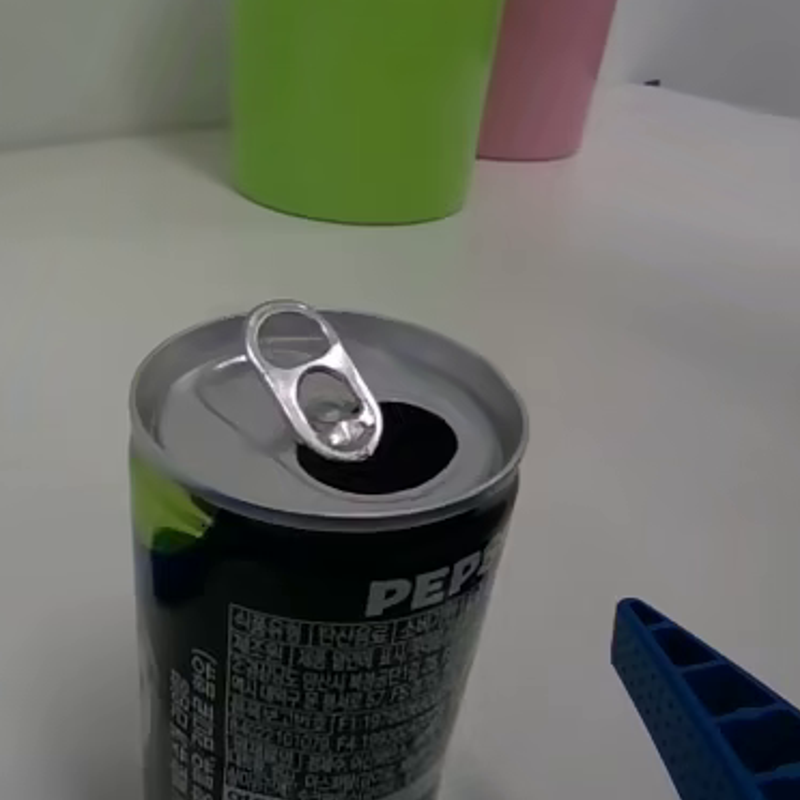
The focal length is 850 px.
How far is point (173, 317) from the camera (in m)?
0.366
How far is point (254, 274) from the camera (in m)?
0.412
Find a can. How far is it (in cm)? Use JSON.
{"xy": [327, 648], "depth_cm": 10.1}
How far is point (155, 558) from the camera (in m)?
0.107
